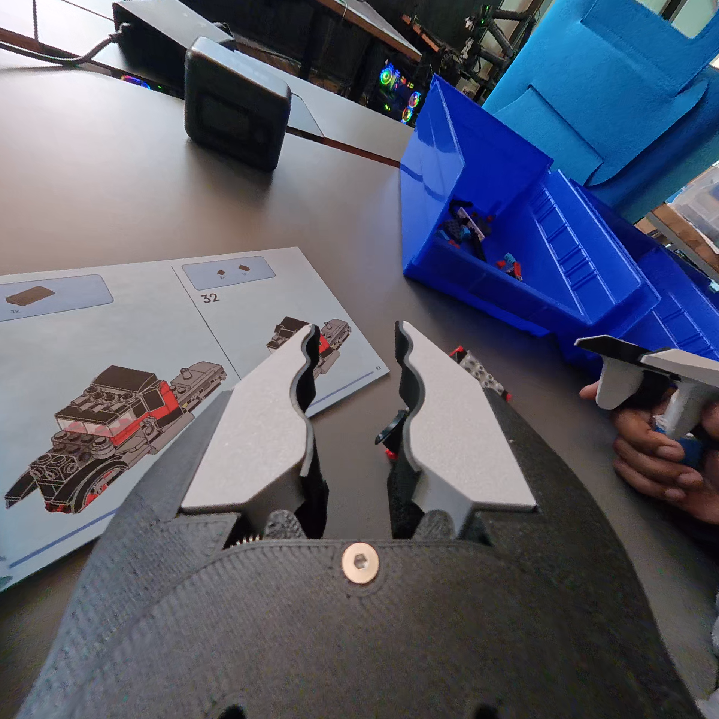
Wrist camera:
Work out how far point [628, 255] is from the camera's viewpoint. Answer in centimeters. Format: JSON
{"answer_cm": 30.8}

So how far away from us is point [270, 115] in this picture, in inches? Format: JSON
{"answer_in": 9.5}

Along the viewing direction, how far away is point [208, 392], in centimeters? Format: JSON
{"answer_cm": 15.2}

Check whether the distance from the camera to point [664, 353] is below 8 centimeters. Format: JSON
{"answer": false}

